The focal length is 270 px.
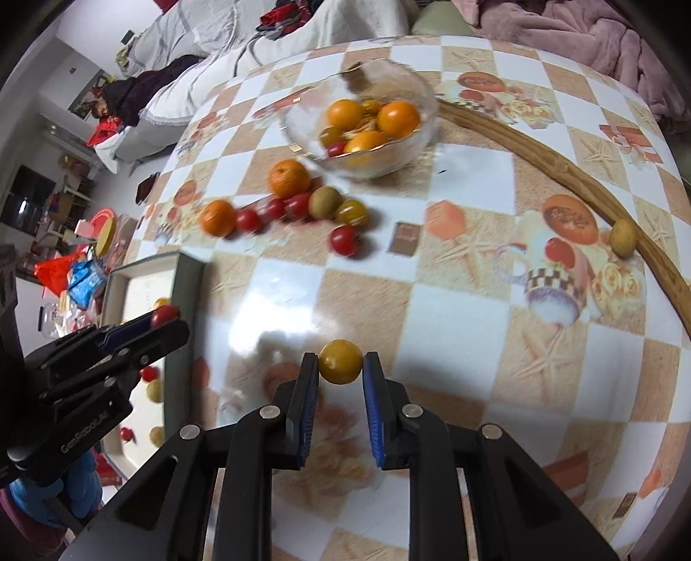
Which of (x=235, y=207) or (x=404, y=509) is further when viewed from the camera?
(x=235, y=207)

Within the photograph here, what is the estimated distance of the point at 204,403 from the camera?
0.209 meters

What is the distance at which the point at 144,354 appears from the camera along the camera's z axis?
4.63 inches

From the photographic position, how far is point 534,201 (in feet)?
0.480

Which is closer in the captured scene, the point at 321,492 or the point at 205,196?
the point at 321,492

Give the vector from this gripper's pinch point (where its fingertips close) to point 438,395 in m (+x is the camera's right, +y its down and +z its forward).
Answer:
(0.060, 0.025, 0.017)

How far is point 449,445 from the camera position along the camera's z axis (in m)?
0.054

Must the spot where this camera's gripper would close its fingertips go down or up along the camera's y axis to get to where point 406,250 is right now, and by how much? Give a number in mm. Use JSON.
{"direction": "up", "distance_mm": 66}

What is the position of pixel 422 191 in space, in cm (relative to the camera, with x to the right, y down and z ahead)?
(6.2, -7.7, 18.0)

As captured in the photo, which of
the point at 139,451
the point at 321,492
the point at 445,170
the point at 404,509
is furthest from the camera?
the point at 139,451

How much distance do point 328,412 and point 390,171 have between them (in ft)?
0.578

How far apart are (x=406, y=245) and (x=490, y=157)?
106 mm

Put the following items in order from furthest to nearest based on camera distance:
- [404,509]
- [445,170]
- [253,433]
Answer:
[445,170] > [404,509] > [253,433]

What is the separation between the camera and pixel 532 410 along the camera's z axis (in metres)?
0.121

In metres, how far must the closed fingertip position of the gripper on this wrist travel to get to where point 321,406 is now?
0.060

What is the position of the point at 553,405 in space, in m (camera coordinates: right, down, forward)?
(0.135, 0.070, 0.115)

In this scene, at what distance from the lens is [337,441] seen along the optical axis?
0.529ft

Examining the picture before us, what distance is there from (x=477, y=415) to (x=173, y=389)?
0.805ft

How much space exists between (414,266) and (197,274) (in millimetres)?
204

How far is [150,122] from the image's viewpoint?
99.4cm

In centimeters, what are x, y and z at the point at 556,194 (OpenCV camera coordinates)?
(16.4, -7.6, 13.9)

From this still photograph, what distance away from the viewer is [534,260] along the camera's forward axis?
140 mm

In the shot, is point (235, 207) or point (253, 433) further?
point (235, 207)

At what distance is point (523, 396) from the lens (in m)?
0.126

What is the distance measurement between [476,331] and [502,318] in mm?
19

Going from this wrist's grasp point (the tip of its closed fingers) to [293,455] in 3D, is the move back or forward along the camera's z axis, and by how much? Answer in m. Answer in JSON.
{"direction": "back", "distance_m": 0.070}

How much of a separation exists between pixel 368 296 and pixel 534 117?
233 mm
